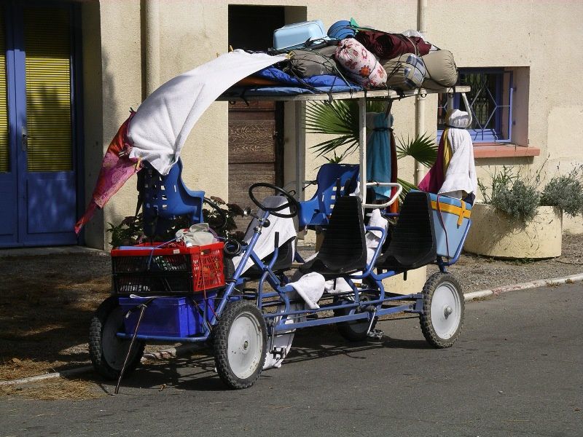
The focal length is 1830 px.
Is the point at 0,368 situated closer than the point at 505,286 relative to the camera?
Yes

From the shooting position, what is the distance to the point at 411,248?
47.8 feet

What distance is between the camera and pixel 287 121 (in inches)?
952

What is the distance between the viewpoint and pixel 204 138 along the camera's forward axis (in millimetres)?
22492

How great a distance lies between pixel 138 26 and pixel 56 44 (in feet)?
3.84

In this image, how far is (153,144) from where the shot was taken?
12052 mm

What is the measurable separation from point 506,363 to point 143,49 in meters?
9.34

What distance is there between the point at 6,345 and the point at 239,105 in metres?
9.59

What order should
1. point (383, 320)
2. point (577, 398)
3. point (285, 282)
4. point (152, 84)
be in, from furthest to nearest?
point (152, 84)
point (383, 320)
point (285, 282)
point (577, 398)

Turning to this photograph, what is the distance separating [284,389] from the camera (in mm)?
12154

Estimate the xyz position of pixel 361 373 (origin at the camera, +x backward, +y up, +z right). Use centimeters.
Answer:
(-1304, -111, 50)

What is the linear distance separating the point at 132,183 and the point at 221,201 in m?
6.30

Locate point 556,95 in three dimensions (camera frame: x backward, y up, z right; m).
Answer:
(-26.79, 1.81, 3.89)

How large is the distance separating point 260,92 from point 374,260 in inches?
67.0

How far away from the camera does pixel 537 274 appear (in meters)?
21.3

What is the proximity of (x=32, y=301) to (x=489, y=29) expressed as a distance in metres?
10.2

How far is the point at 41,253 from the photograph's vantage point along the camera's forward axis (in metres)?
21.7

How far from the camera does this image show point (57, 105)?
876 inches

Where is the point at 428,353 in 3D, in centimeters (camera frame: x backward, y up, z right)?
(-1425, -106, 107)

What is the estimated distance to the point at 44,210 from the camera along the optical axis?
22.2 m

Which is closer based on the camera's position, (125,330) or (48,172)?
(125,330)

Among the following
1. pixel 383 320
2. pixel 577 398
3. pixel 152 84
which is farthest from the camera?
pixel 152 84

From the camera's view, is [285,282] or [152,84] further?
[152,84]
